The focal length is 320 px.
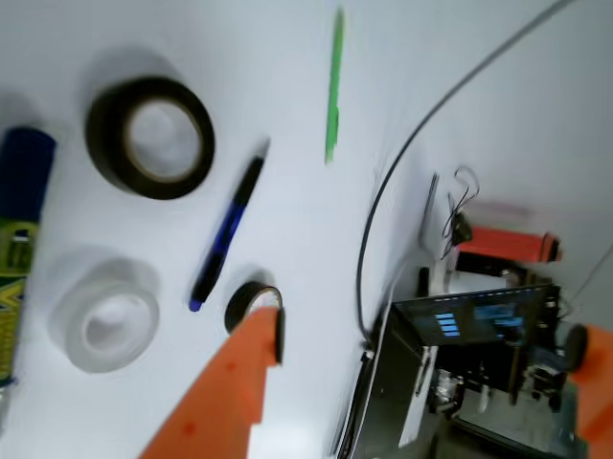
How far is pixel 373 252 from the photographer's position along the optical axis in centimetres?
47.1

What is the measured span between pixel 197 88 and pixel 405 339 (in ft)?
1.890

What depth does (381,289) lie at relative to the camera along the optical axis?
0.526 meters

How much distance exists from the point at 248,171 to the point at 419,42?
38.6cm

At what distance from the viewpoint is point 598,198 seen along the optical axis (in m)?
0.747

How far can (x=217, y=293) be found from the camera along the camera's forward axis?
0.237 meters

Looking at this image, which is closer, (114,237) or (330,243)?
(114,237)

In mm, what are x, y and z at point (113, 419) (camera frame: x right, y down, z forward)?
(-117, 106, 188)

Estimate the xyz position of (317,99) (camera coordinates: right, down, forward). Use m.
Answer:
(0.000, -0.124, 0.298)

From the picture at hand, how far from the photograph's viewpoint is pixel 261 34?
0.744 feet

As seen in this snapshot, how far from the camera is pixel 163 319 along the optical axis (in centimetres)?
20.4

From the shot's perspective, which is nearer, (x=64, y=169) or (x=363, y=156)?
(x=64, y=169)

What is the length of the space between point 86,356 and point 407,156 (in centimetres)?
48.5

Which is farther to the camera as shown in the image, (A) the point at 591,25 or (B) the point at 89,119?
(A) the point at 591,25

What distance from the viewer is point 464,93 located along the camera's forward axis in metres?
0.623

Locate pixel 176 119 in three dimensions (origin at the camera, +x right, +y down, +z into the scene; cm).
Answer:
(-8.0, -6.6, 18.6)

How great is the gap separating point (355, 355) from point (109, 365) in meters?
0.372

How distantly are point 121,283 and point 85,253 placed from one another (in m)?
0.022

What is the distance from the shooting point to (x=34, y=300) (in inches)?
5.74

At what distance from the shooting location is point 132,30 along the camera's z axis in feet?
0.519

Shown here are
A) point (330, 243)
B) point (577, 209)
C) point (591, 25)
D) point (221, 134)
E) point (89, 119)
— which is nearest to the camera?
point (89, 119)

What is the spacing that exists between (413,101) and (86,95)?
455 millimetres

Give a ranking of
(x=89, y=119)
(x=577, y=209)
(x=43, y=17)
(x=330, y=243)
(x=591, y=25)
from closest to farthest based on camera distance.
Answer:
(x=43, y=17) < (x=89, y=119) < (x=330, y=243) < (x=591, y=25) < (x=577, y=209)
